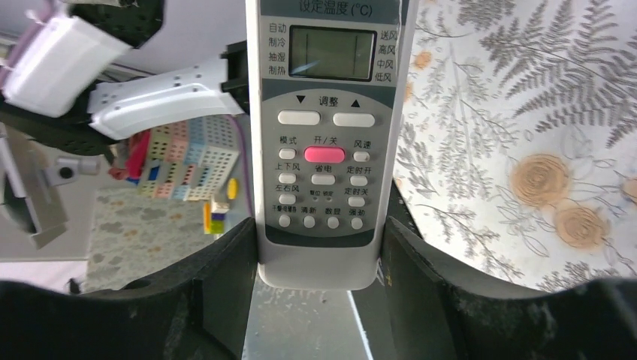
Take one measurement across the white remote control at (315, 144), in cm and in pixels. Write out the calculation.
Real span ≈ 5.1 cm
Edges: (252, 144), (396, 144)
Span in pixels = 396 - 252 = 144 px
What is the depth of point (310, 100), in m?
0.107
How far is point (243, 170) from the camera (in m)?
0.738
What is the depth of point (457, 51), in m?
0.309
